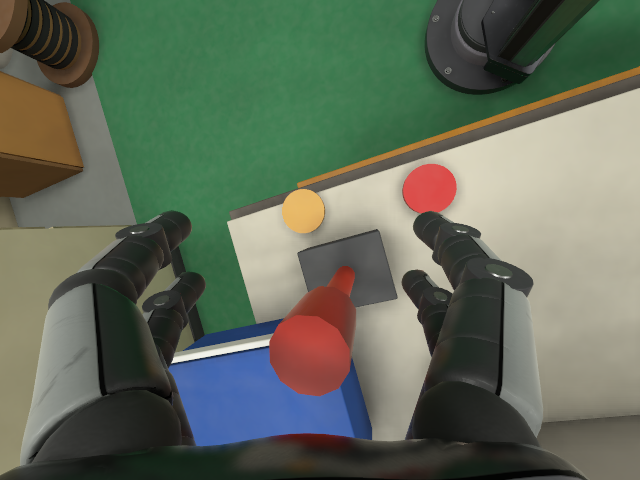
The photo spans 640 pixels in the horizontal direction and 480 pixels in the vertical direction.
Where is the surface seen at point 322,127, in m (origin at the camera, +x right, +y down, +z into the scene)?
(0.012, -0.538, 1.151)

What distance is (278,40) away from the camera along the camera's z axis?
1.161 metres

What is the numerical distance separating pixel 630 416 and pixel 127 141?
1.990 m

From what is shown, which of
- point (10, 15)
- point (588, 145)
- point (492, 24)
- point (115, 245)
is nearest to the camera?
point (115, 245)

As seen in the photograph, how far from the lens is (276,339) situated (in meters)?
0.115

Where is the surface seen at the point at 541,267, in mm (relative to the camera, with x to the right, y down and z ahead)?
(258, 32, 281)

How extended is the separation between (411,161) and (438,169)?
0.051 m

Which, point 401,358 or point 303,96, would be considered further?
point 303,96

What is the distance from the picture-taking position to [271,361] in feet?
0.383

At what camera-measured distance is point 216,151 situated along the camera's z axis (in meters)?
1.276

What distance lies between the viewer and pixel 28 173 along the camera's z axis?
1338 millimetres

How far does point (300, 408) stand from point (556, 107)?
0.460 meters

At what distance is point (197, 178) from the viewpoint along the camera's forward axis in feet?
4.304

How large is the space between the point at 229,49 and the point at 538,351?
63.21 inches

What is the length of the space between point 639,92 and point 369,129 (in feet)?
3.067

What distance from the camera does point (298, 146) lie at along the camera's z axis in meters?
1.183

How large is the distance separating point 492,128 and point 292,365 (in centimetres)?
36.2

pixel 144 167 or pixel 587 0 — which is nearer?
pixel 587 0

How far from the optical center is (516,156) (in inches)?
10.90

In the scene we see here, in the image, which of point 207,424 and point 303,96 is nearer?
point 207,424

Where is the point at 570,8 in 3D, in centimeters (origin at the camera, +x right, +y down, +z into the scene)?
(64.9, -59.9, 62.3)

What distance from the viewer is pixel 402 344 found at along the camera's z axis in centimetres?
32.1

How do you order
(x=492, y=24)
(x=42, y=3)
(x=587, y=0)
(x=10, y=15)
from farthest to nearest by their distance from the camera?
(x=42, y=3), (x=10, y=15), (x=492, y=24), (x=587, y=0)
